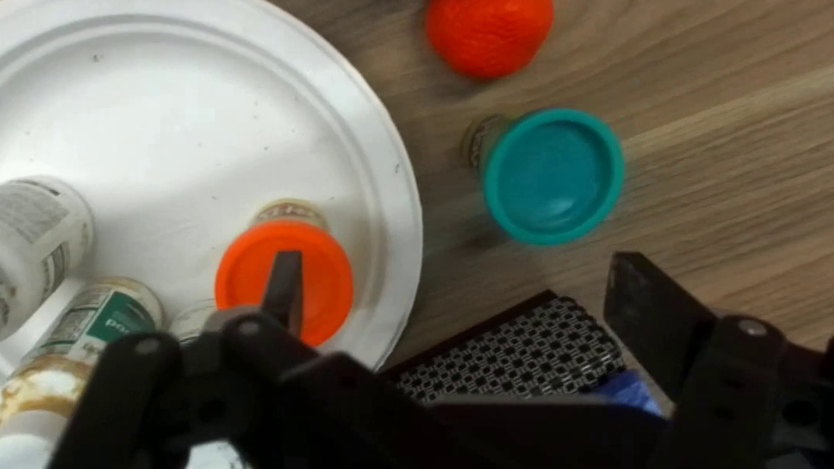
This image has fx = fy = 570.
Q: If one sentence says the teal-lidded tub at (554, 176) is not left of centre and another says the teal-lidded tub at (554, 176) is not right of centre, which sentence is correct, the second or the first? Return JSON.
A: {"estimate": "the first"}
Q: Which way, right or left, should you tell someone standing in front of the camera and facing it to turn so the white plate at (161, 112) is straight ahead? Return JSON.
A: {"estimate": "right"}
